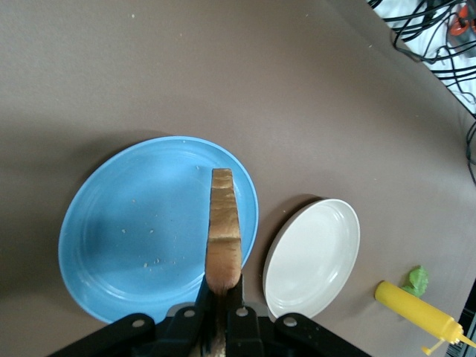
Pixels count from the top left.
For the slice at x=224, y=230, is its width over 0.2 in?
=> Yes
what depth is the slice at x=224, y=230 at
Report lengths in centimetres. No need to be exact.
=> 14 cm
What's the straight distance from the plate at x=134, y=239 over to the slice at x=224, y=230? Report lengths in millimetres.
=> 166 mm
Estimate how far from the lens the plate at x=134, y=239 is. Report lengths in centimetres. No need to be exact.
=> 27 cm
